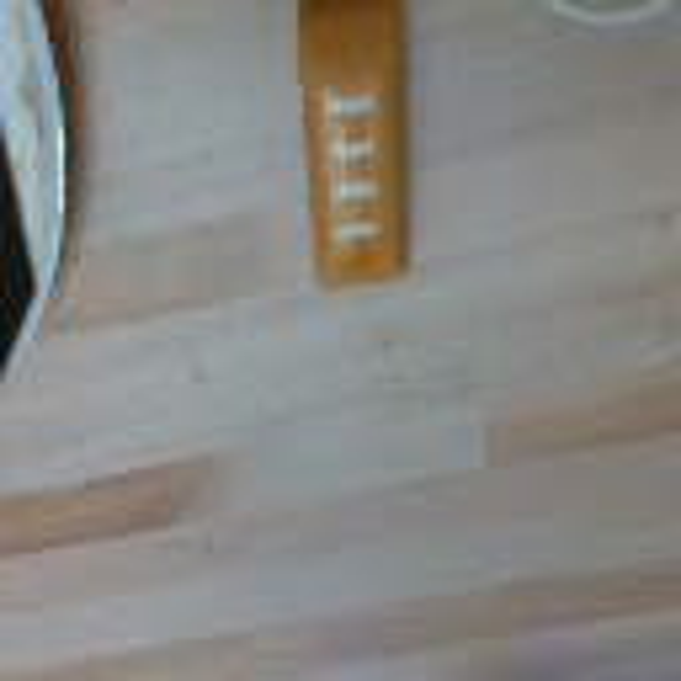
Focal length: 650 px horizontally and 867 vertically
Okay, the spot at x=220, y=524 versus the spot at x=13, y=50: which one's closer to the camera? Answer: Of the spot at x=220, y=524 and the spot at x=13, y=50, the camera is closer to the spot at x=13, y=50.
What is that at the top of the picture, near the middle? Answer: It is an orange-brown, block-like object with a row of four short pale marks on it.
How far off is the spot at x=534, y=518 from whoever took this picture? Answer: Seen from the camera, the spot at x=534, y=518 lies at a depth of 384 millimeters.
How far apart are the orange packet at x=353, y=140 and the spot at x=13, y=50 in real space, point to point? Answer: As the crow flies, the orange packet at x=353, y=140 to the spot at x=13, y=50 is 145 millimeters.
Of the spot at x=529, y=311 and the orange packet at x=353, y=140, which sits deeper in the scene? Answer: Between the spot at x=529, y=311 and the orange packet at x=353, y=140, the more distant from the lens is the spot at x=529, y=311.
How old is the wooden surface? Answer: I can't tell the wooden surface's age from a photo.
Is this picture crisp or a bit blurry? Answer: A bit blurry
